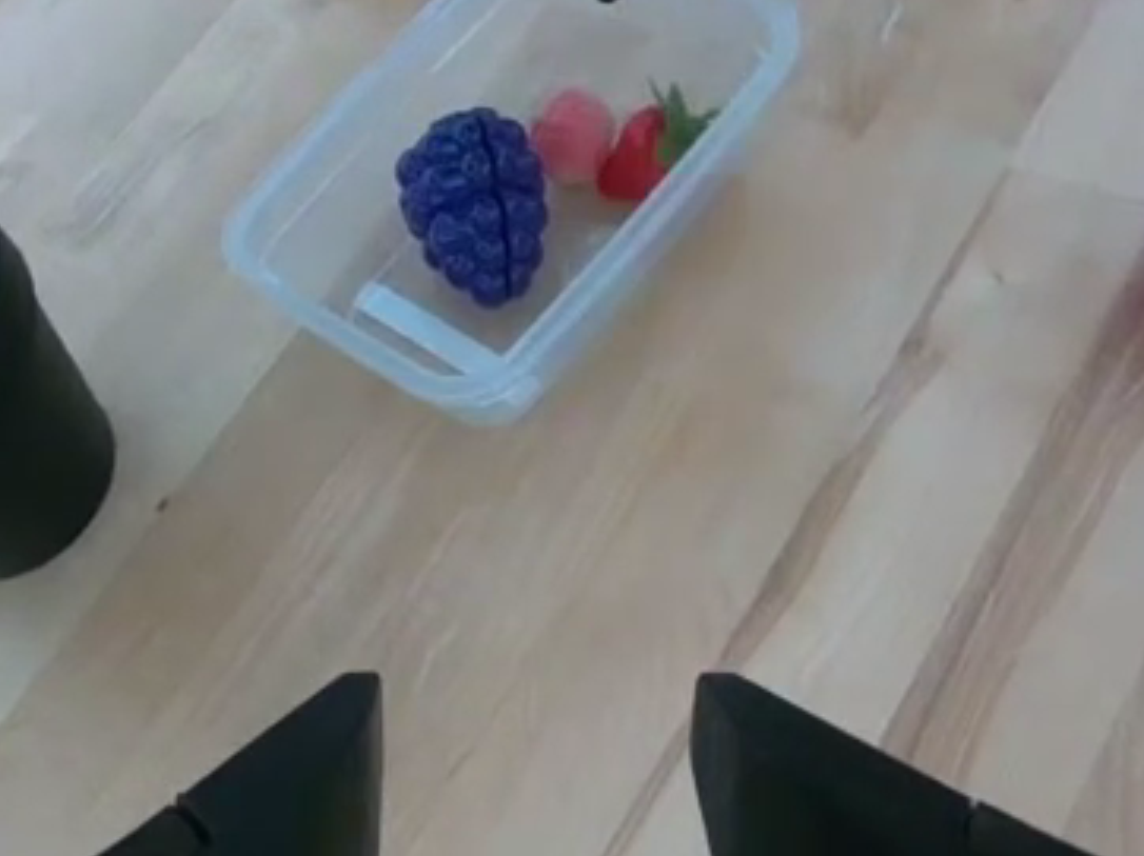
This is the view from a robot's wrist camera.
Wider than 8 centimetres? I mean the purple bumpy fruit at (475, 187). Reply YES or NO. NO
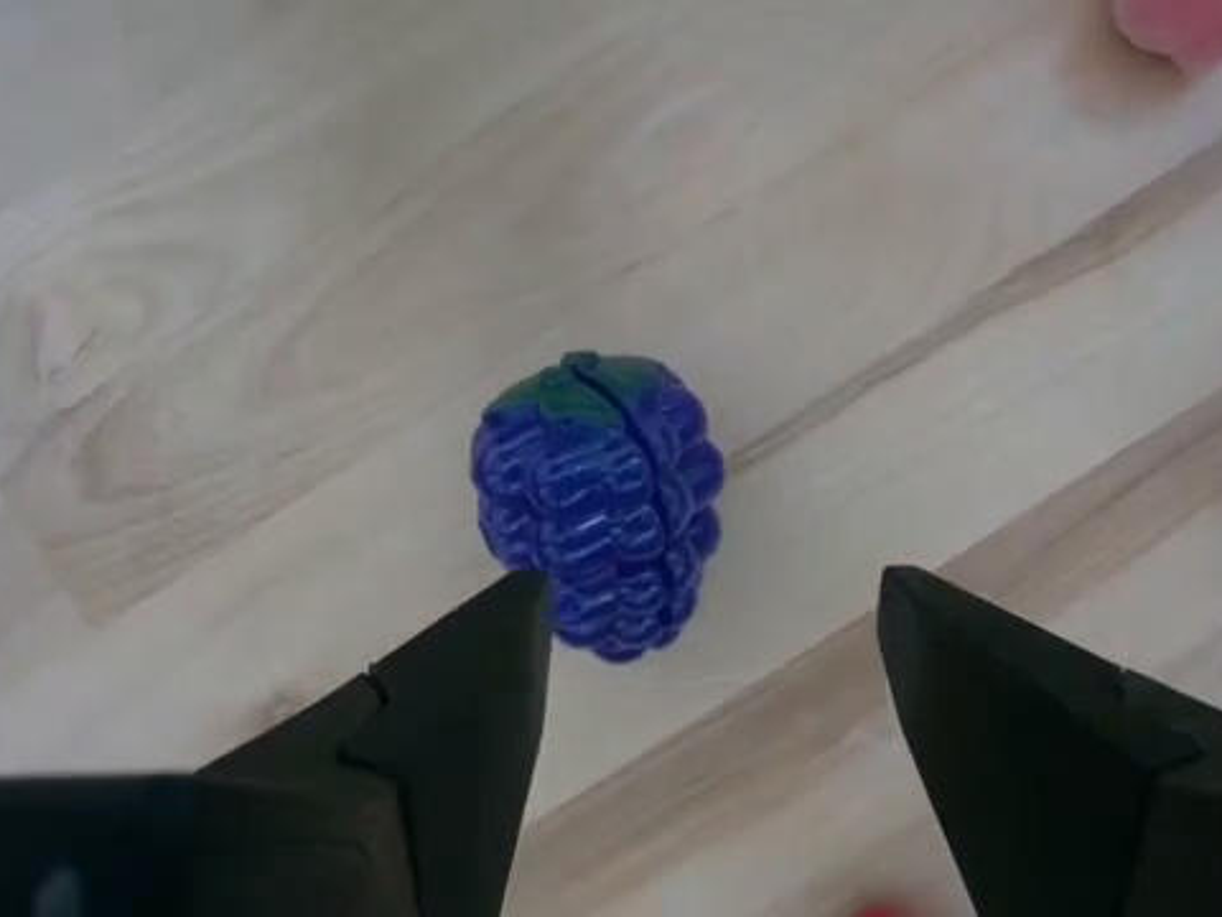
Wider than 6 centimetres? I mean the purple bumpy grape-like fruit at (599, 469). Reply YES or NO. NO
